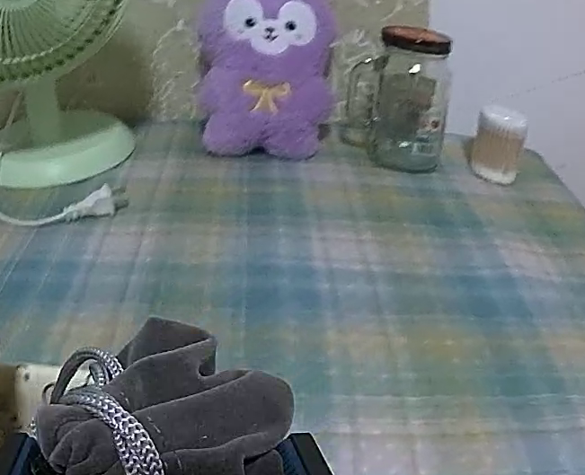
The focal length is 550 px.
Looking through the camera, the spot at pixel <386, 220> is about 0.484 m away.
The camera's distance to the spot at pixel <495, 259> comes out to 0.446 m.
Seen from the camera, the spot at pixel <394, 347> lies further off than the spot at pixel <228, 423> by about 0.236 m.
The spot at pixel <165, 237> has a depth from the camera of 0.432 m.
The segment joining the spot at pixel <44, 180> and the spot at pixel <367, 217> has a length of 0.306 m.
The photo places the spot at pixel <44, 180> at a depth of 0.496 m.
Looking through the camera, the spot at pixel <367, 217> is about 0.482 m away.
